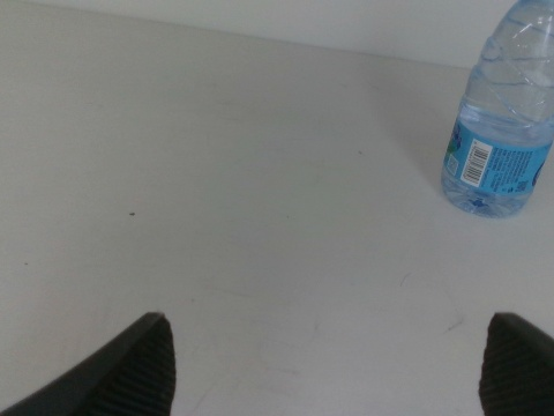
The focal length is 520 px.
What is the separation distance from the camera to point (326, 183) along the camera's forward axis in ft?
1.290

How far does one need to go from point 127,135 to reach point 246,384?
24.5 cm

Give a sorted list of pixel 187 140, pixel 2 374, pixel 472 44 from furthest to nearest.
pixel 472 44 → pixel 187 140 → pixel 2 374

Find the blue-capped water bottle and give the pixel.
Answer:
(507,116)

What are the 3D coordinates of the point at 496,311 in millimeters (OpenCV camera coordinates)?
(129, 61, 301)

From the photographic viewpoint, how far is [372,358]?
10.69 inches

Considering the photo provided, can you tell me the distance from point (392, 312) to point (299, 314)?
54mm

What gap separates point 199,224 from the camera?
348 millimetres

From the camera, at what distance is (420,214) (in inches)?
14.55

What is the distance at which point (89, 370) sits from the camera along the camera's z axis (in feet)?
0.295

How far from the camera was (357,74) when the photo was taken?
1.805ft

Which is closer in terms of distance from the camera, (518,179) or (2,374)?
(2,374)

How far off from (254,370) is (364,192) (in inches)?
6.77

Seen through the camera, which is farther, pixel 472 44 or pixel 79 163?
pixel 472 44

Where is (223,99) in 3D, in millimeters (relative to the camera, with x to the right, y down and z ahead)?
(-49, -100, 486)

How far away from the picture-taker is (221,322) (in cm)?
28.7

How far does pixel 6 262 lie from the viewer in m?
0.313

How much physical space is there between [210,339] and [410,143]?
0.839ft
